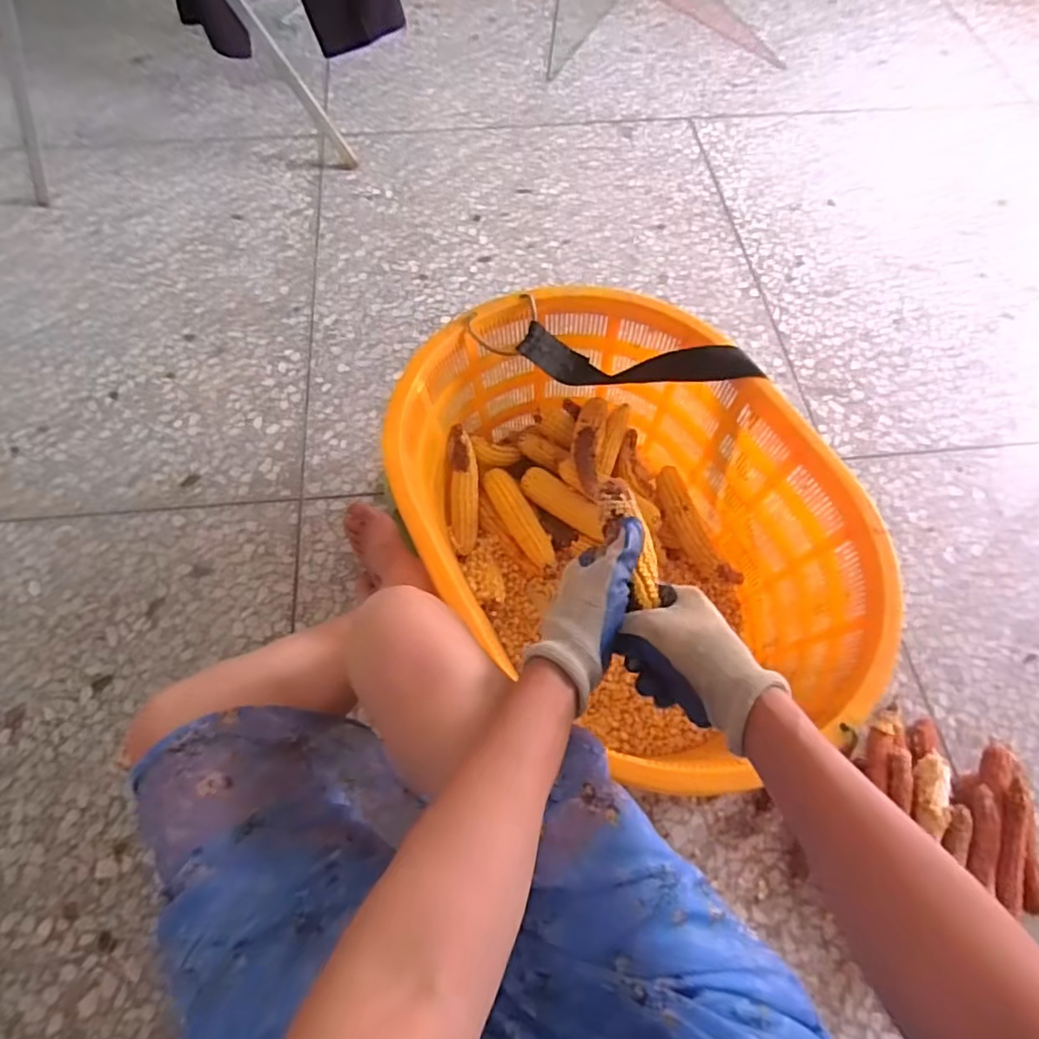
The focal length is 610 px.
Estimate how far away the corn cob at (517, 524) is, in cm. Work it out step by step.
Edge pixels: (488, 470), (548, 565)
Physical size ≈ 16.8 cm
Apparent size = √((548 − 488)² + (565 − 470)²) = 112 px
Depth = focal length × physical size ÷ apparent size = 610 × 16.8 ÷ 112 = 91.5 cm
